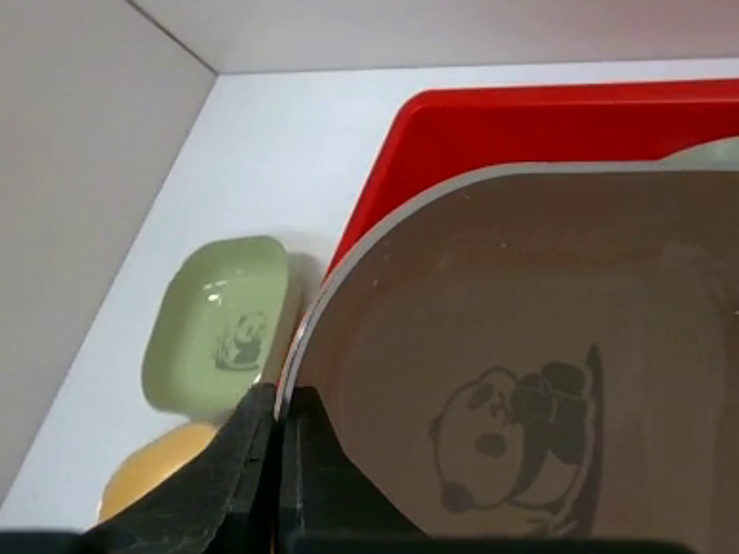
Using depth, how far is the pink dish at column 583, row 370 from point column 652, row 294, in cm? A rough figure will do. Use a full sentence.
The direct distance between the pink dish at column 583, row 370 and point column 652, row 294 works out to 2 cm.
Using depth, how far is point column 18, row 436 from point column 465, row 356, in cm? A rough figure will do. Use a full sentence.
The direct distance between point column 18, row 436 and point column 465, row 356 works out to 66 cm.
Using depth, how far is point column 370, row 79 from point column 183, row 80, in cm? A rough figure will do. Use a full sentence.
The direct distance between point column 370, row 79 and point column 183, row 80 works out to 24 cm.
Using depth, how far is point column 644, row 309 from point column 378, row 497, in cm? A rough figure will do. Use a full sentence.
The direct distance between point column 644, row 309 and point column 378, row 497 works out to 11 cm.
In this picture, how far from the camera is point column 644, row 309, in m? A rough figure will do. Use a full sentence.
Point column 644, row 309 appears at a camera distance of 0.17 m.
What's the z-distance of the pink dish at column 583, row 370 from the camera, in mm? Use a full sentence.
Seen from the camera, the pink dish at column 583, row 370 lies at a depth of 171 mm.
